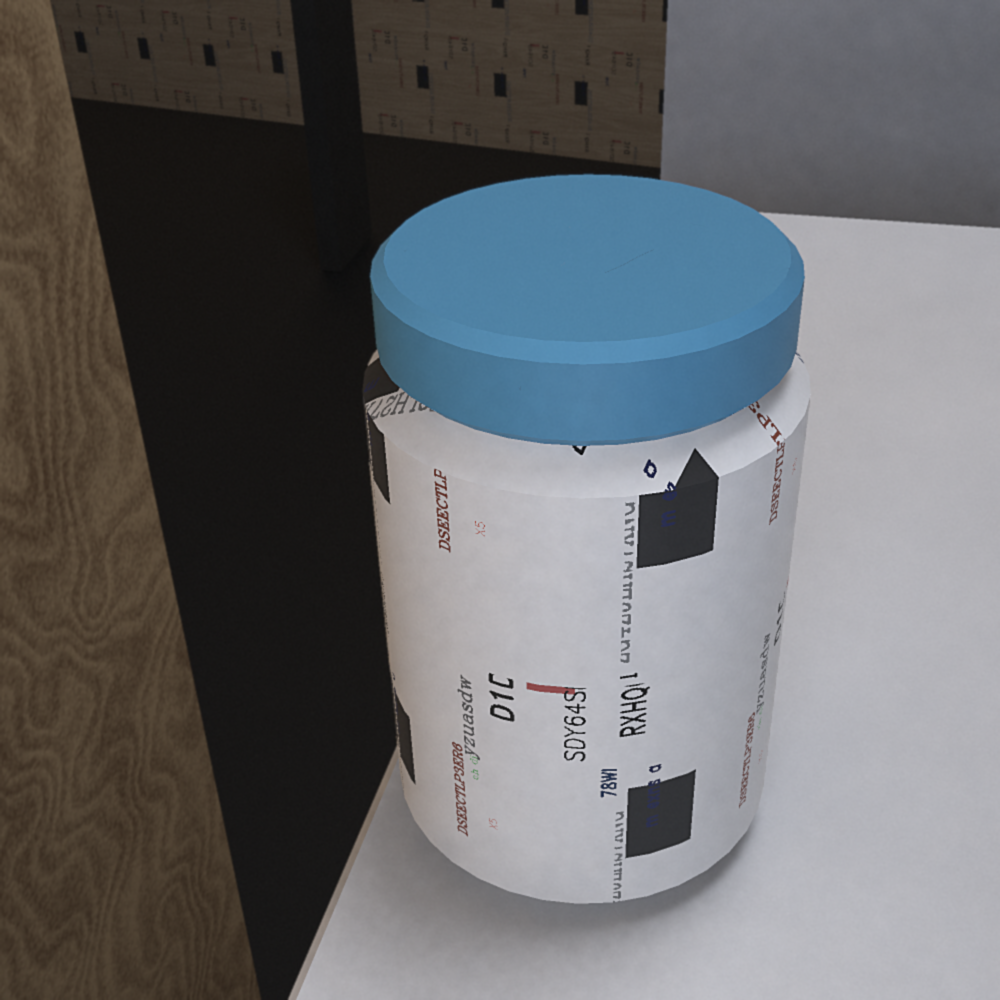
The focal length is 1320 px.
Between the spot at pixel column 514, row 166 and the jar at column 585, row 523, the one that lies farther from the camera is the spot at pixel column 514, row 166.
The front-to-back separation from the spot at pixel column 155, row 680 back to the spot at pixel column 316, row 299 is 1.664 metres.
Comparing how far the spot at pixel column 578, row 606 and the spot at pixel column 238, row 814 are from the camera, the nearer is the spot at pixel column 578, row 606.
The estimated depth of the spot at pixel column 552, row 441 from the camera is 0.170 metres.
